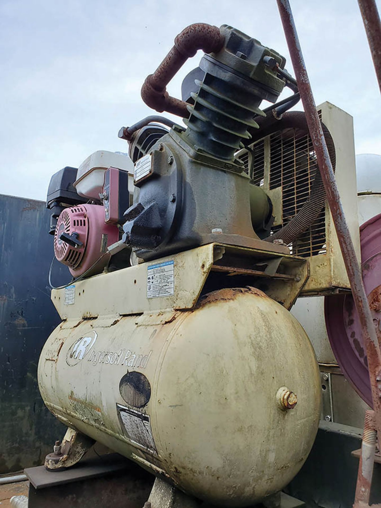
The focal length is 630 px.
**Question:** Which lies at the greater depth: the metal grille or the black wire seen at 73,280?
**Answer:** The black wire.

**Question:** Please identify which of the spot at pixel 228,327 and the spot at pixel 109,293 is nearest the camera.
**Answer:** The spot at pixel 228,327.

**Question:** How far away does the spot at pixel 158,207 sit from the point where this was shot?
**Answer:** 1.80m.

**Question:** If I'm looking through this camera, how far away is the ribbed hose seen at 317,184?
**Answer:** 1.89m.

